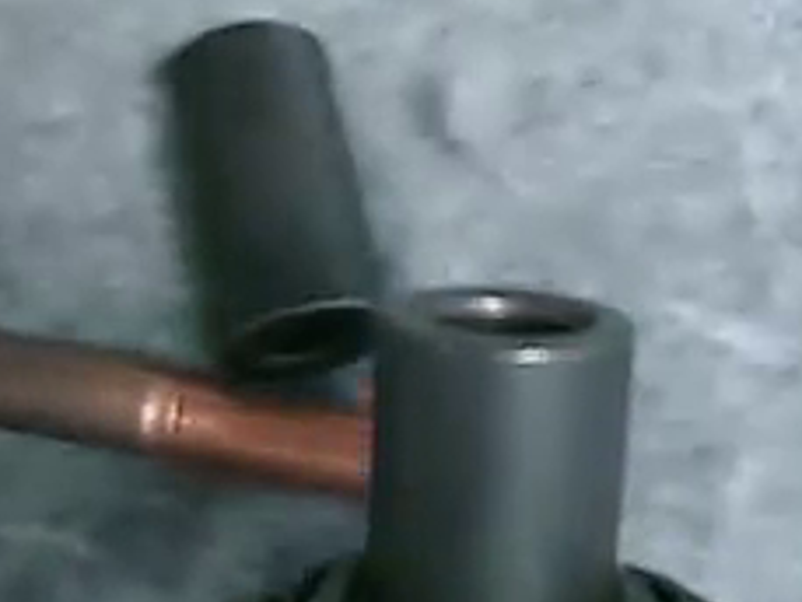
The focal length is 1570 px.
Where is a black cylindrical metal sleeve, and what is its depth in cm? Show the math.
Pixel: (506, 386)
Edges: (370, 545), (619, 560)
Apparent span = √((619 - 370)² + (560 - 545)²) = 249 px
True span ≈ 1.9 cm
Depth = focal length · true span / apparent span = 1570 · 1.9 / 249 = 12.0 cm
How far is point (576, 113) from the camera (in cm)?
17.8
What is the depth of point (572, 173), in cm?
17.5
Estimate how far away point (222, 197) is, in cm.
16.1
